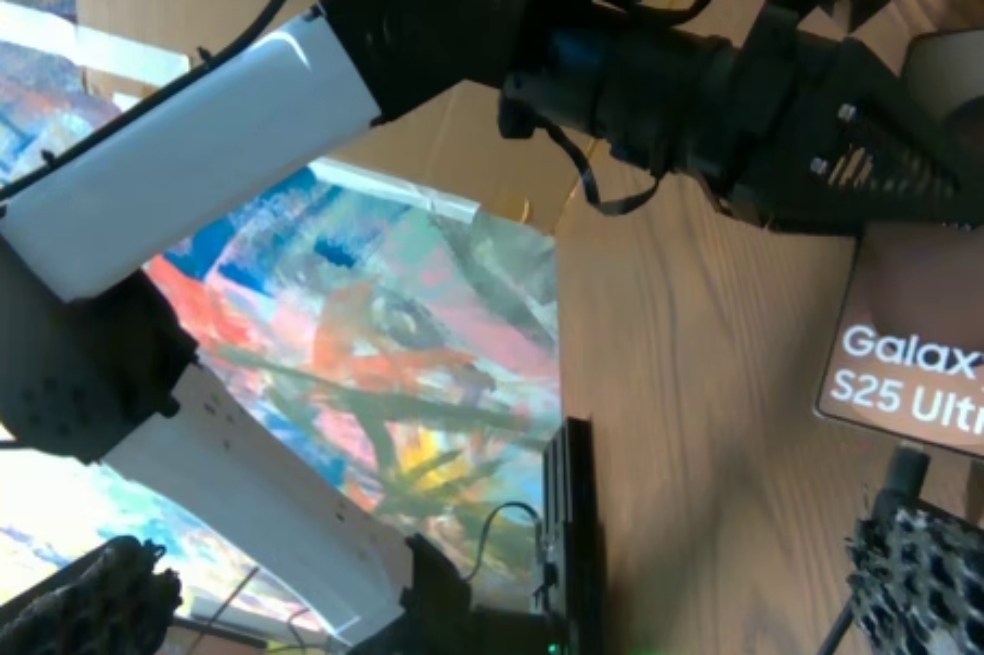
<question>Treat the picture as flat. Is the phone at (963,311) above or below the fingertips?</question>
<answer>The phone at (963,311) appears above the fingertips in the picture.</answer>
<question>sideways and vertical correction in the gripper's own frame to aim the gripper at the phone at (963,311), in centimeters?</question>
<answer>In the tool frame, pointing the fingers straight at the phone at (963,311) calls for a shift of 17.3 centimeters to the right and 3.4 centimeters down.</answer>
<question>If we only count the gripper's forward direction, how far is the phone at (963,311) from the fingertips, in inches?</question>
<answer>6.3 inches ahead.</answer>
